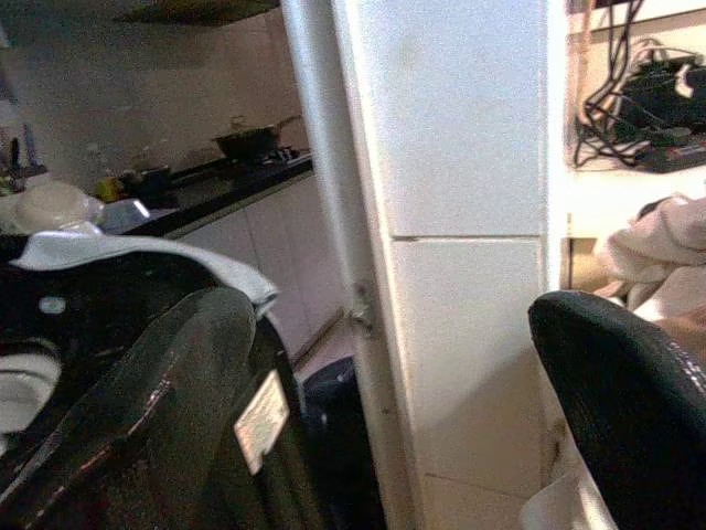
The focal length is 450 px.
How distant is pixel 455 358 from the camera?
40.8cm

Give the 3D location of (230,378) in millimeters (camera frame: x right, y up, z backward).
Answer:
(-26, -22, -90)

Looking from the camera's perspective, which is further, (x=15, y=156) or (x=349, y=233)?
(x=15, y=156)

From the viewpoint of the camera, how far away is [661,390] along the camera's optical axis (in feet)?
0.204

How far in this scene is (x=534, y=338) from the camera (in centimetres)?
10.0

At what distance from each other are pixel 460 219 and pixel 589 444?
28.2cm

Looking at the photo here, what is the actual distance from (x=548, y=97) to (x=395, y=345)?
0.242 meters

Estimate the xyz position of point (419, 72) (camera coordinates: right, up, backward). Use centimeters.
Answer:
(4.5, 13.9, -31.6)

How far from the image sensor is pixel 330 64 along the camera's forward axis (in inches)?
13.00

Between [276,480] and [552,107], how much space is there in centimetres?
35.9

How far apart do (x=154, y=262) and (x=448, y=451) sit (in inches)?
13.28

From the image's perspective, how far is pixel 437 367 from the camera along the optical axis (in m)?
0.421

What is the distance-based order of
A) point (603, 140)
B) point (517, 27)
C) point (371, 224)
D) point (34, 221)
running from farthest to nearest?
1. point (34, 221)
2. point (603, 140)
3. point (371, 224)
4. point (517, 27)

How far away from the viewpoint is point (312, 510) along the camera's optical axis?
1.444 ft

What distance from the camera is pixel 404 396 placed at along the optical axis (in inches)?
17.53

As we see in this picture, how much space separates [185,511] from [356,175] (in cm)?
31.4

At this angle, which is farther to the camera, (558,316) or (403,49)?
(403,49)

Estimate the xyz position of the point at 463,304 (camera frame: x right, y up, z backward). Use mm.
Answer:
(92, -32, -382)

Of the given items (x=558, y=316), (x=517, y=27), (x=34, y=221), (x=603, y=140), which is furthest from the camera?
(x=34, y=221)

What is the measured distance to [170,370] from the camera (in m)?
0.067

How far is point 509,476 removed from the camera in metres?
0.437

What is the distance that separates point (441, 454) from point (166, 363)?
1.478ft

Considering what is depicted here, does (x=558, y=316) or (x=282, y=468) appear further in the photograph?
(x=282, y=468)
